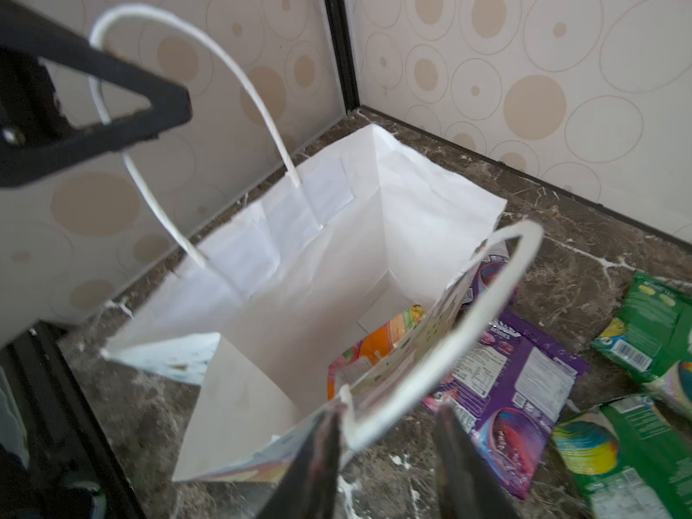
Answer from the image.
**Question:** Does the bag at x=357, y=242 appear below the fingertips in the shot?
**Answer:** No.

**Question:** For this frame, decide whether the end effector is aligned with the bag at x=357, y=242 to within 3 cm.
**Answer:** No

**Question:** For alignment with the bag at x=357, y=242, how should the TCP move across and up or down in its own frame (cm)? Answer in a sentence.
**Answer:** The alignment correction needed for the bag at x=357, y=242 in gripper coordinates is 2.7 cm left and 3.4 cm down.

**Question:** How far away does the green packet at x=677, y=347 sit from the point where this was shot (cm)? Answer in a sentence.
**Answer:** The green packet at x=677, y=347 has a depth from the camera of 34.6 cm.

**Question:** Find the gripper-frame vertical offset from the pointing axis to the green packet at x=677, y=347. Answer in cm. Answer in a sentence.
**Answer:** The up/down offset of the green packet at x=677, y=347 from the tool axis, in gripper coordinates, is 15.9 cm down.

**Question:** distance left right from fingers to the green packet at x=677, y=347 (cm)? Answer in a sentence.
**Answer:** In the left-right direction, the green packet at x=677, y=347 is displaced from the claw by 35.0 cm right.

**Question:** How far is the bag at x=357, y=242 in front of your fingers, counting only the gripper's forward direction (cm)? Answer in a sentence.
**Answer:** The approach-axis offset between the TCP and the bag at x=357, y=242 is 21.0 cm.

